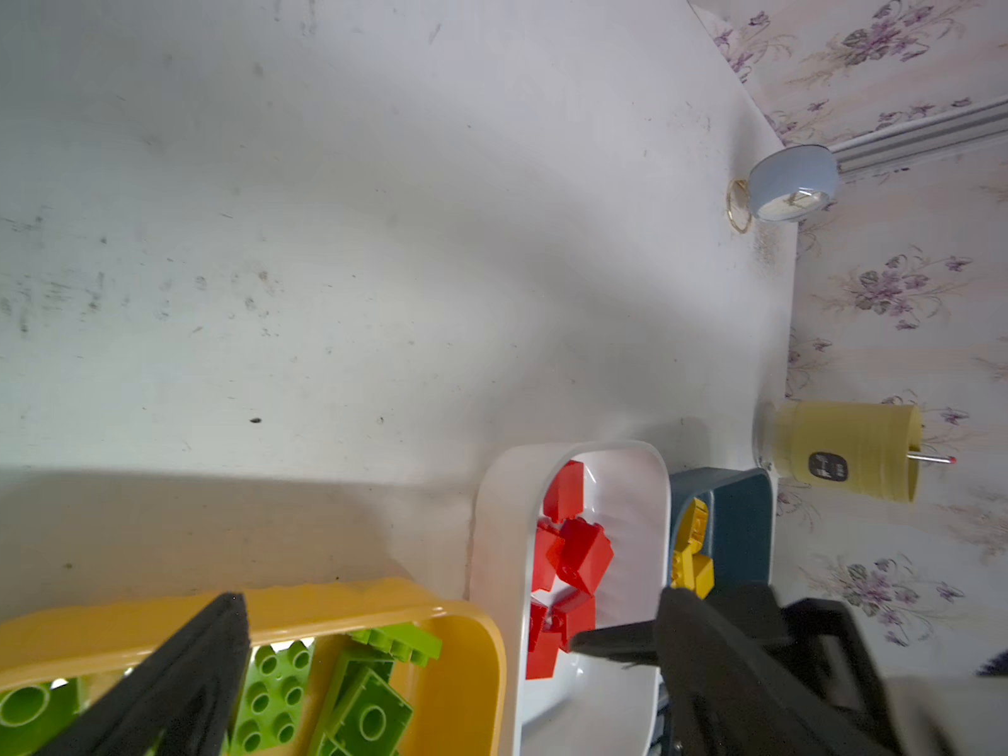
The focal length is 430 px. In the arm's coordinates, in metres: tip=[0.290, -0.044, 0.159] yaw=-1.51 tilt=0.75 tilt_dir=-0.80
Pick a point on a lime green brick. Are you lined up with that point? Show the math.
Lime green brick: at (403, 641)
Spot straight below the gripper: (278, 479)
Offset right in the image ≈ 0.059 m
Offset up in the image ≈ -0.088 m
Image right, in the arm's axes = (cos(yaw), sin(yaw)) = (cos(-1.51), sin(-1.51)) = (0.061, -0.998)
Image up, in the arm's axes = (-sin(yaw), cos(yaw)) = (0.998, 0.061)
Move = offset right × image right + offset up × image up = 0.059 × (0.061, -0.998) + (-0.088) × (0.998, 0.061) = (-0.084, -0.064) m
Goal = tip + move = (0.290, -0.044) + (-0.084, -0.064) = (0.206, -0.108) m
Length of the move = √((-0.084)² + (-0.064)²) = 0.106 m
Lined up (within 0.02 m)? 0.106 ≥ 0.02, so no
